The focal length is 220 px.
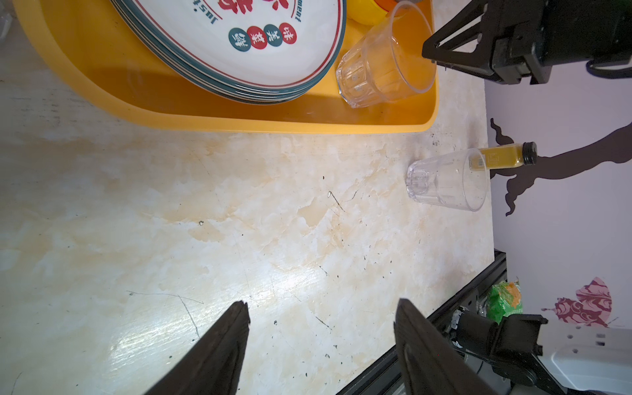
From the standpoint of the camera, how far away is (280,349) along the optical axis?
236mm

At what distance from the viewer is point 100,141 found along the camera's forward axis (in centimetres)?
15.9

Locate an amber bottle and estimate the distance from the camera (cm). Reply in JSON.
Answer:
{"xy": [499, 159], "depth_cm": 45.7}

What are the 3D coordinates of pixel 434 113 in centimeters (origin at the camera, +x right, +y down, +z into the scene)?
(14.7, -8.9, 28.1)

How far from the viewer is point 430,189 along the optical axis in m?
0.329

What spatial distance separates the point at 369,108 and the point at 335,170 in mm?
104

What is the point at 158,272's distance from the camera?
6.97 inches

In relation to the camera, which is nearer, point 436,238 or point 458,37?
point 458,37

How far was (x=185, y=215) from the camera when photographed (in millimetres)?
188

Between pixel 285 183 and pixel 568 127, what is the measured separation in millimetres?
674

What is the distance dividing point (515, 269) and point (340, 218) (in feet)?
2.105

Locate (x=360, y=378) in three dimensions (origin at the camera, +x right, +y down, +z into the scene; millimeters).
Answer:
(56, 244, 302)

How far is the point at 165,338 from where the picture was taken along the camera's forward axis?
17.9cm

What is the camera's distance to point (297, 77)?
0.203 meters

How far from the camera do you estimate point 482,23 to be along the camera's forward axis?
19.2 centimetres

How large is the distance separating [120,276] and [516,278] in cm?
85.0

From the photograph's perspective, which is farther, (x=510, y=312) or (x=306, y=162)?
(x=510, y=312)

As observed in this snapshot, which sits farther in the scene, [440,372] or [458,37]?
[458,37]
